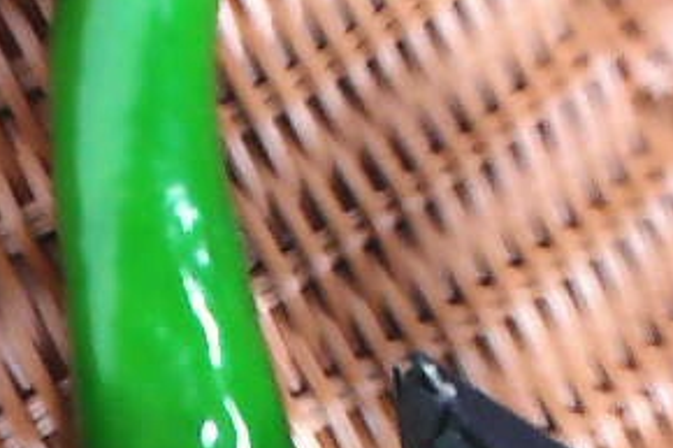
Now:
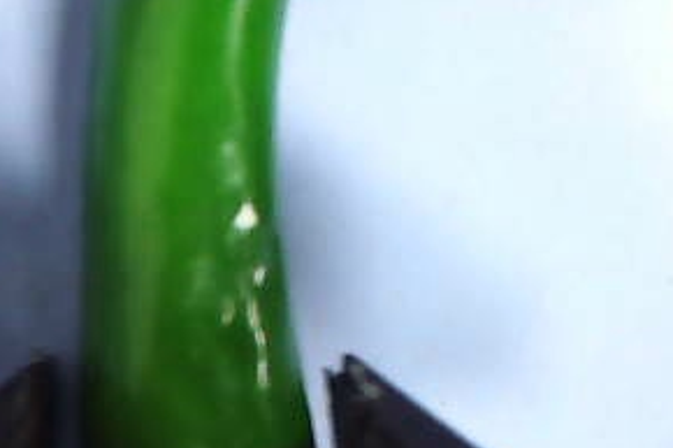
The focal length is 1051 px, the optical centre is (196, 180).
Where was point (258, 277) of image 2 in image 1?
moved
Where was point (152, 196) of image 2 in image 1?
moved
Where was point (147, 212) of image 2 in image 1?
moved
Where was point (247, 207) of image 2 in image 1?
moved
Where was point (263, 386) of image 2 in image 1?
moved
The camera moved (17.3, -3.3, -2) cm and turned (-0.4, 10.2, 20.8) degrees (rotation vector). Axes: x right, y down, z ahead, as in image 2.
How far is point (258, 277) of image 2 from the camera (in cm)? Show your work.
In image 1: it moved, so can't triangulate
Estimated depth ≈ 11.7 cm
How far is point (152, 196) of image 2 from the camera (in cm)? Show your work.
In image 1: it moved, so can't triangulate
Estimated depth ≈ 11.6 cm
